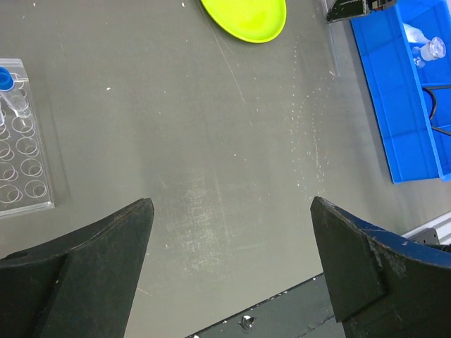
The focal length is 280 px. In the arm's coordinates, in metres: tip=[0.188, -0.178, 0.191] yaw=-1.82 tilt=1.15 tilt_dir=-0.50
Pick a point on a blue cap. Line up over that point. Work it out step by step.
Blue cap: at (7, 82)
Going straight down, the gripper lands at: (153, 217)
Error right in the image ~ -0.126 m
Error up in the image ~ 0.086 m
Image right, in the arm's axes = (cos(yaw), sin(yaw)) = (cos(-1.82), sin(-1.82)) = (-0.247, -0.969)
Image up, in the arm's axes = (-sin(yaw), cos(yaw)) = (0.969, -0.247)
Move = error right * image right + error up * image up = -0.126 * (-0.247, -0.969) + 0.086 * (0.969, -0.247) = (0.114, 0.101) m
New position = tip + move = (0.188, -0.178) + (0.114, 0.101) = (0.302, -0.077) m
Distance to move = sqrt(0.114**2 + 0.101**2) = 0.152 m
Lined up to begin with (within 0.02 m)? 0.152 >= 0.02, so no
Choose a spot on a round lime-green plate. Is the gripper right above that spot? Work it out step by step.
Round lime-green plate: at (256, 21)
Going straight down, the gripper lands at: (153, 217)
Error right in the image ~ 0.129 m
Error up in the image ~ 0.289 m
Image right, in the arm's axes = (cos(yaw), sin(yaw)) = (cos(-1.82), sin(-1.82)) = (-0.247, -0.969)
Image up, in the arm's axes = (-sin(yaw), cos(yaw)) = (0.969, -0.247)
Move = error right * image right + error up * image up = 0.129 * (-0.247, -0.969) + 0.289 * (0.969, -0.247) = (0.248, -0.196) m
New position = tip + move = (0.188, -0.178) + (0.248, -0.196) = (0.436, -0.374) m
Distance to move = sqrt(0.248**2 + (-0.196)**2) = 0.316 m
Lined up (within 0.02 m)? 0.316 >= 0.02, so no
